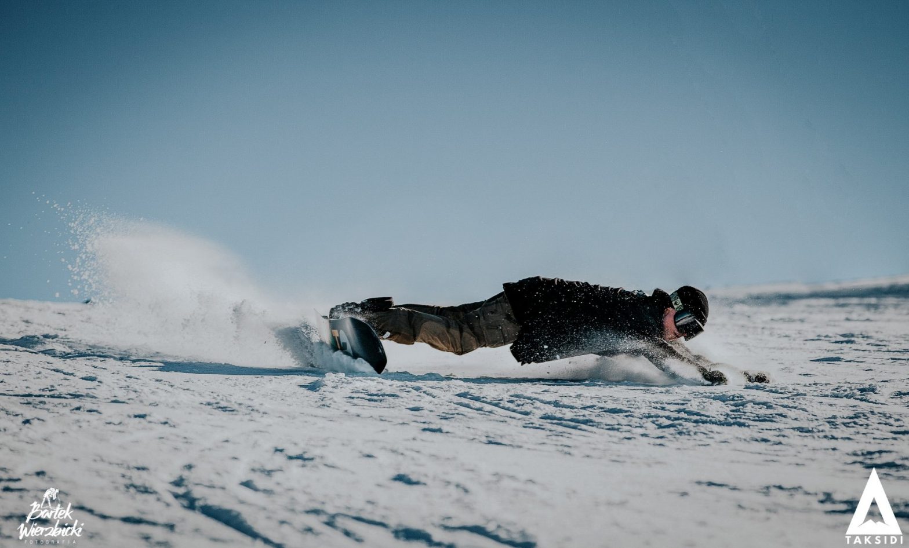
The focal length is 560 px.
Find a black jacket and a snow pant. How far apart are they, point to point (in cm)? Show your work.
Black jacket: pixel (588, 322), depth ≈ 250.2 cm
Snow pant: pixel (450, 324), depth ≈ 265.4 cm
Difference across the image ≈ 61.5 cm
Depth difference = 265.4 − 250.2 = 15.2 cm
Distance = √(difference across the image² + depth difference²) = √(61.5² + 15.2²) = 63.4 cm
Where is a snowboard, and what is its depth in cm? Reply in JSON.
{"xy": [353, 340], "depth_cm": 242.6}
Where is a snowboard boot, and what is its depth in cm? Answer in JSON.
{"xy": [361, 308], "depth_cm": 266.8}
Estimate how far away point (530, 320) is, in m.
2.53
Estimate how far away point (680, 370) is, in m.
2.40
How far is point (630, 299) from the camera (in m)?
2.50
